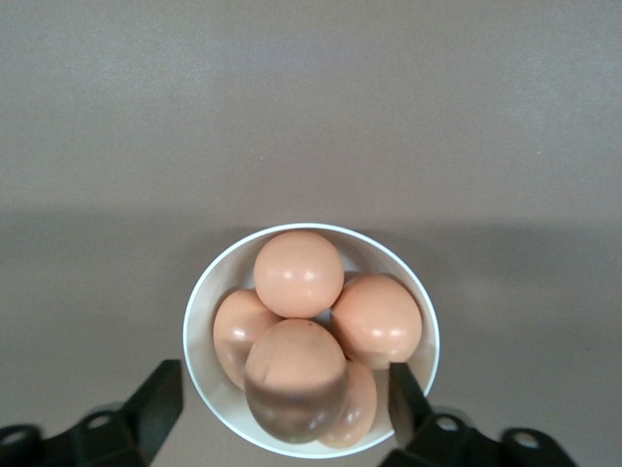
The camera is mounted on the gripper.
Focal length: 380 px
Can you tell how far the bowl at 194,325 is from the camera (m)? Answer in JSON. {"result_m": 0.182}
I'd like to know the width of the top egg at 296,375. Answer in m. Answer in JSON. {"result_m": 0.043}
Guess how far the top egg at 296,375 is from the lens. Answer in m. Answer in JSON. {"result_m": 0.145}
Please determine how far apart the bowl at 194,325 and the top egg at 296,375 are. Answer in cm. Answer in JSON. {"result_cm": 6.4}
